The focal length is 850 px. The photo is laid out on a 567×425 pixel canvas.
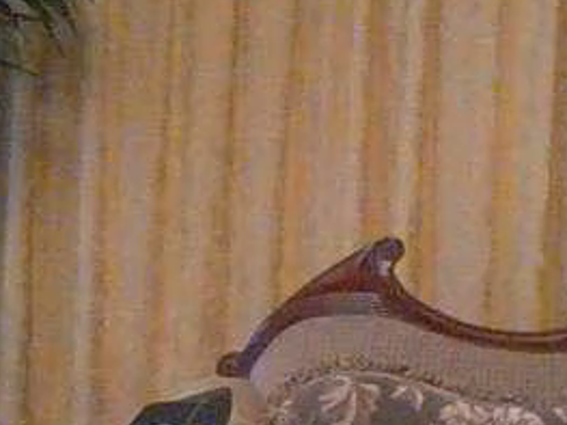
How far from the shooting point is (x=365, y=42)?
2.257 m

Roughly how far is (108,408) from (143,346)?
0.639 ft

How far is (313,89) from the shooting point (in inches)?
90.46

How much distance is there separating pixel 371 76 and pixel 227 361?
88.6 cm

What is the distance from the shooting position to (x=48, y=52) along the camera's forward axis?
240.4cm

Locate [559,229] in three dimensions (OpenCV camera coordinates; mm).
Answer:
(736, 46, 2193)

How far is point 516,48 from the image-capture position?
219.6cm

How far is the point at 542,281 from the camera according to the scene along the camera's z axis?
2.212m

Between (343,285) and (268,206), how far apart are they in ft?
2.050

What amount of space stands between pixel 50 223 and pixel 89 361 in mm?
391

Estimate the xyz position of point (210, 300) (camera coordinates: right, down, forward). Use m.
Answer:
(-0.194, 0.243, 2.379)

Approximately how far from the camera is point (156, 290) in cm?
240.0

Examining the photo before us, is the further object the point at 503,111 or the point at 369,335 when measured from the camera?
the point at 503,111

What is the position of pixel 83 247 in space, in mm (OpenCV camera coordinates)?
(-530, 93, 2366)

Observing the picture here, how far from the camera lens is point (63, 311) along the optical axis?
7.938 ft

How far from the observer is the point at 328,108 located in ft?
7.492

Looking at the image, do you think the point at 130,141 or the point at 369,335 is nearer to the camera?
the point at 369,335

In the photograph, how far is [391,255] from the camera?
69.17 inches

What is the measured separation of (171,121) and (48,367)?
2.485ft

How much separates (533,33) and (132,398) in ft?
4.797
